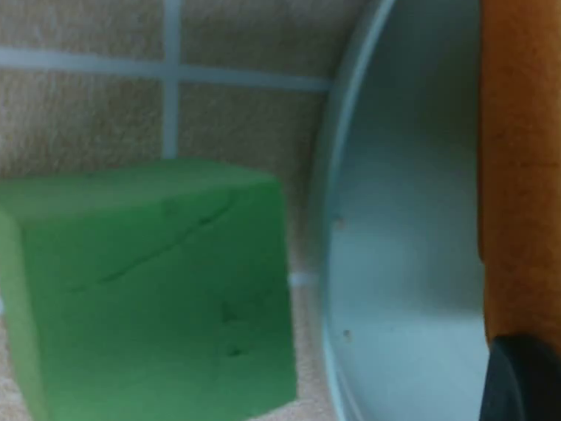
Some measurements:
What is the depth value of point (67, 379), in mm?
83
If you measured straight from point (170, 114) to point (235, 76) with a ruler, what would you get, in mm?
15
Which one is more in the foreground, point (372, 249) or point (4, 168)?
point (4, 168)
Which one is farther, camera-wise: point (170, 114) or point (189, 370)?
point (170, 114)
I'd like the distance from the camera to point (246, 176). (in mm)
96
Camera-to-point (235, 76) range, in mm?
125
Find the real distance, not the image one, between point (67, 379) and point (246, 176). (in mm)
36
